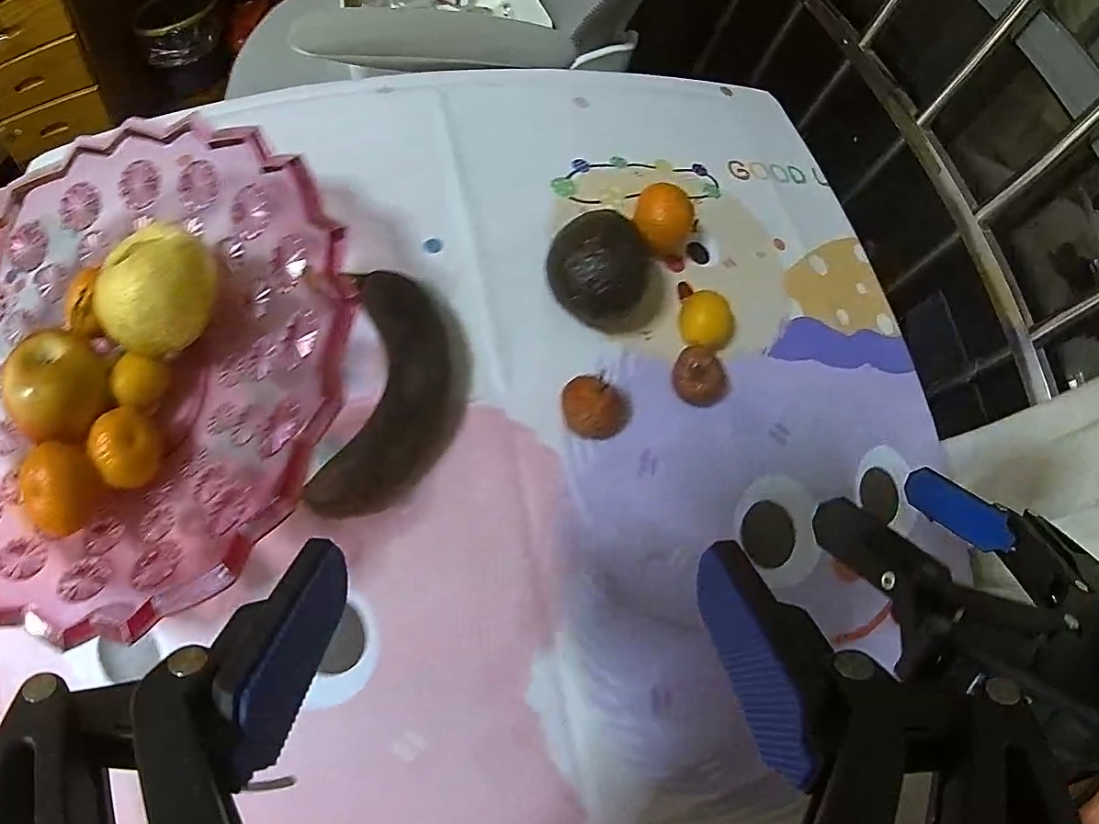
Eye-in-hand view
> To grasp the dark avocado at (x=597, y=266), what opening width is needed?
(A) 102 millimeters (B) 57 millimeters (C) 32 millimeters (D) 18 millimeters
B
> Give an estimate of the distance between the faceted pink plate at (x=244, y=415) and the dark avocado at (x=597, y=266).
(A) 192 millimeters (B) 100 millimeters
A
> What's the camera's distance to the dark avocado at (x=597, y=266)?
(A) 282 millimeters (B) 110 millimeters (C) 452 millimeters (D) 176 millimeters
A
